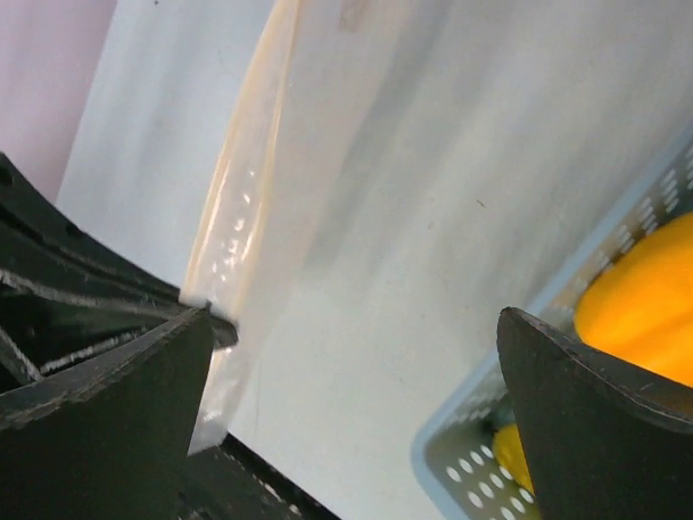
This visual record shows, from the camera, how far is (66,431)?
0.248 ft

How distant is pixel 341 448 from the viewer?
0.354 m

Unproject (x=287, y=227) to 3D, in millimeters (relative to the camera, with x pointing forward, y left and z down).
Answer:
(219, 26, -15)

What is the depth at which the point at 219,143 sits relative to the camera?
476 millimetres

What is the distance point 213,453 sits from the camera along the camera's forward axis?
0.420m

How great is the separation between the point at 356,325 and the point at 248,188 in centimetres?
19.2

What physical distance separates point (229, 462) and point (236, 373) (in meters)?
0.202

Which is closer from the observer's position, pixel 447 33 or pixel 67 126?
pixel 447 33

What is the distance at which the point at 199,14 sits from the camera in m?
0.521

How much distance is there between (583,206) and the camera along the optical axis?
28.5cm

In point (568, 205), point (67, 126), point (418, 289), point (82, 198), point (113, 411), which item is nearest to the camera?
point (113, 411)

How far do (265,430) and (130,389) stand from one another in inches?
12.63

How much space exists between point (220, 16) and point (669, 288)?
478 millimetres

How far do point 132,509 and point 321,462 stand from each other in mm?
284

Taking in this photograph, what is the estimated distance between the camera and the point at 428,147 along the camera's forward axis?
34.8 centimetres

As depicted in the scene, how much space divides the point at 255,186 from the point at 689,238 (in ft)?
0.583

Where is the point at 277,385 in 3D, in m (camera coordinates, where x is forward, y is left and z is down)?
(0.395, 0.056, 0.101)

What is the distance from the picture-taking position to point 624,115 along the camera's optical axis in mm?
280

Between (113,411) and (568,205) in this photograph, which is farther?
(568,205)

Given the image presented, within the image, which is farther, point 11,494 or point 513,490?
point 513,490

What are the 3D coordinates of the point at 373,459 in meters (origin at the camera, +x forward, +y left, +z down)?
(0.339, -0.019, 0.139)

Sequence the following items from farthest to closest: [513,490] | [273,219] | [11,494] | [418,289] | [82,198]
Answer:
[82,198] > [418,289] > [513,490] > [273,219] > [11,494]

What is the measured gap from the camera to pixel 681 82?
266mm
